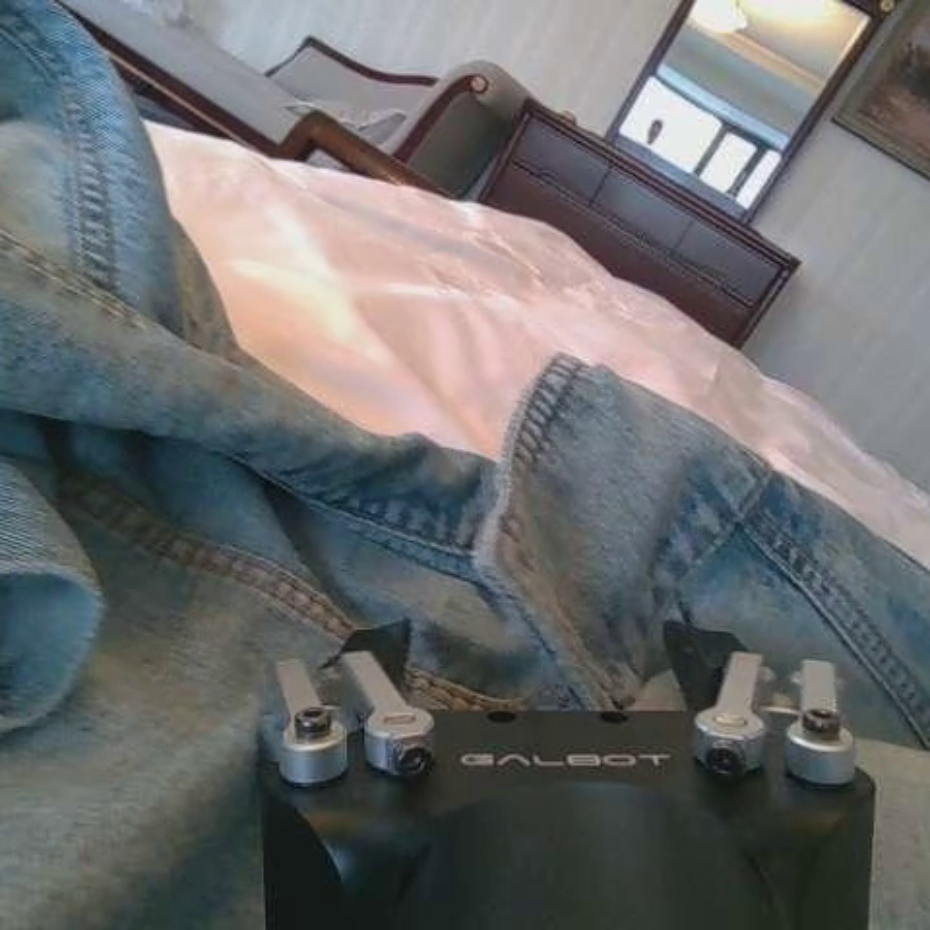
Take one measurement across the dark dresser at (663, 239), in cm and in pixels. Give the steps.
Physical span ≈ 112.5 cm
Edges: (506, 150), (771, 301)
Span in the image = sqrt((771 - 506)^2 + (301 - 150)^2) = 305 px
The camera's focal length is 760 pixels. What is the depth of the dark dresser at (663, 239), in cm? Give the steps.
Depth = focal length * physical span / span in the image = 760 * 112.5 / 305 = 280.3 cm
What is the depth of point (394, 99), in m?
3.233
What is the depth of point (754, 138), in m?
3.012
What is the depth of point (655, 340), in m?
0.891
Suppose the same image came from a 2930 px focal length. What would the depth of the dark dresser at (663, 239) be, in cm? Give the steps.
Depth = focal length * physical span / span in the image = 2930 * 112.5 / 305 = 1080.7 cm
